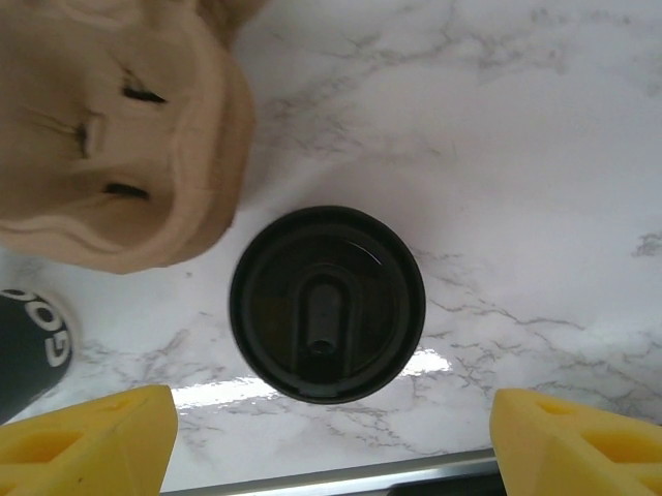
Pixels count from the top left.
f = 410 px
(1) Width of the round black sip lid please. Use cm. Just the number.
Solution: 8.7
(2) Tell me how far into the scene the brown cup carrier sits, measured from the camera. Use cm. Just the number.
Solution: 18.8
